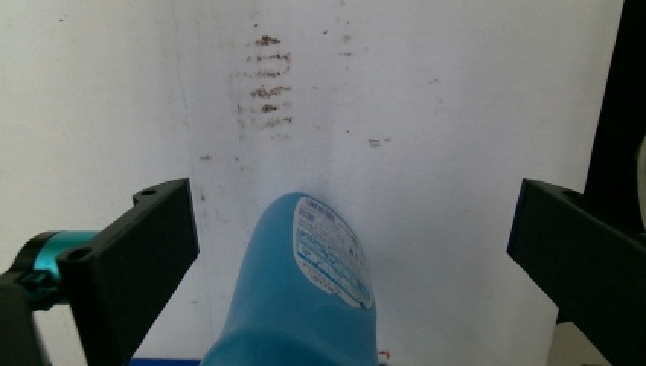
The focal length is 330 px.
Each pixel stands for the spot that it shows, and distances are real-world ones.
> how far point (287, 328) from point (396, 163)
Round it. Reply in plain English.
The real-world distance between point (287, 328) and point (396, 163) is approximately 7 in.
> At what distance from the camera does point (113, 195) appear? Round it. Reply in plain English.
From the lens, point (113, 195) is about 10 in away.
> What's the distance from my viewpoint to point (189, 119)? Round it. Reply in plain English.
The depth of point (189, 119) is 10 in.
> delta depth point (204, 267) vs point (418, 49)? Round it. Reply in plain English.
The depth offset of point (204, 267) relative to point (418, 49) is 2 in.
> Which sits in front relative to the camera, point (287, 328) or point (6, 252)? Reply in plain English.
Of point (287, 328) and point (6, 252), the lower depth value goes to point (287, 328).
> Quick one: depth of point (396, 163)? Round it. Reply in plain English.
The depth of point (396, 163) is 10 in.
